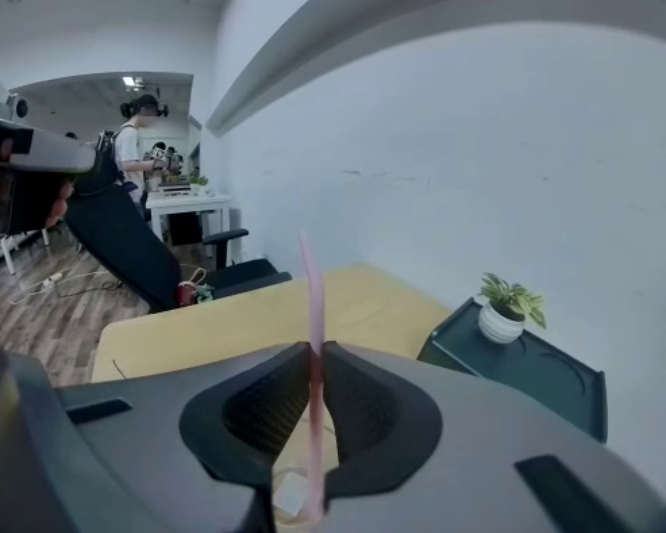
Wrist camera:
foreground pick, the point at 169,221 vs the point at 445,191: The point at 445,191.
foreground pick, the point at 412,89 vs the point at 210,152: The point at 412,89.
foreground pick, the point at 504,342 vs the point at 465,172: The point at 504,342.
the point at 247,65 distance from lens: 0.630 m.
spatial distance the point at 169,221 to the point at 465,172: 2.820 m.
